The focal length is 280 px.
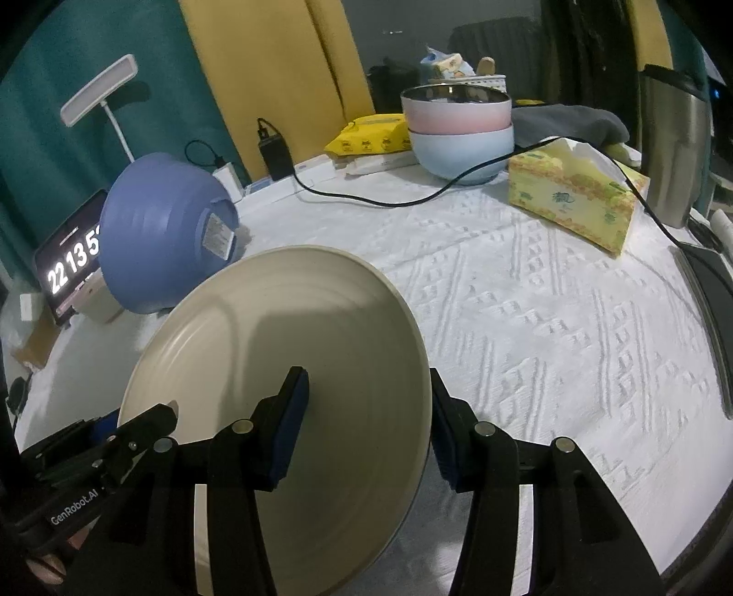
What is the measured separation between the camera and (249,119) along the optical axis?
1.149 ft

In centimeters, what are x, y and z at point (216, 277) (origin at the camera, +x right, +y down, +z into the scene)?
(-9.9, -1.5, 17.2)

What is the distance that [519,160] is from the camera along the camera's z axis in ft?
0.632

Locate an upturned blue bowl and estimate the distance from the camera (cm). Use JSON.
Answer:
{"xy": [160, 229], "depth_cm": 17.0}

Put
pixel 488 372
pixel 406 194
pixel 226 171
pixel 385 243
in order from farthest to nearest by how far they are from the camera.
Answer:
pixel 226 171
pixel 406 194
pixel 385 243
pixel 488 372

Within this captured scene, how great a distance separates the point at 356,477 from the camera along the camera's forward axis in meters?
0.098

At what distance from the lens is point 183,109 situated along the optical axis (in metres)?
0.321

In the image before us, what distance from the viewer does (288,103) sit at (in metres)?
0.347

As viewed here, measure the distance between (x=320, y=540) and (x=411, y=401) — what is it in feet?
0.231

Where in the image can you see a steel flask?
[672, 138]

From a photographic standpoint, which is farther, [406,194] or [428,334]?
[406,194]

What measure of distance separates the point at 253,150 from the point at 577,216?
1.477 ft

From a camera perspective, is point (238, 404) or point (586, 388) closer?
point (586, 388)

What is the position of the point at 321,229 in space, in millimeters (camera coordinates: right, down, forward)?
(-43, -73, 286)

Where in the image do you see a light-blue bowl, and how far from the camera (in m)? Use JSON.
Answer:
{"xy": [460, 156], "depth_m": 0.235}

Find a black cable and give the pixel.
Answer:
(366, 200)

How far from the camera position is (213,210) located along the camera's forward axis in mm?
209

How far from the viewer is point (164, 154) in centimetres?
19.9

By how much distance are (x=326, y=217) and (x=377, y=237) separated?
8.6cm

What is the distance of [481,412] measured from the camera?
4.72 inches

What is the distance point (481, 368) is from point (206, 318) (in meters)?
0.174

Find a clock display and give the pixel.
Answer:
(68, 262)

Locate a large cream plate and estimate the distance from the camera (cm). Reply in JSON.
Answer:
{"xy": [275, 329], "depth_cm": 15.8}
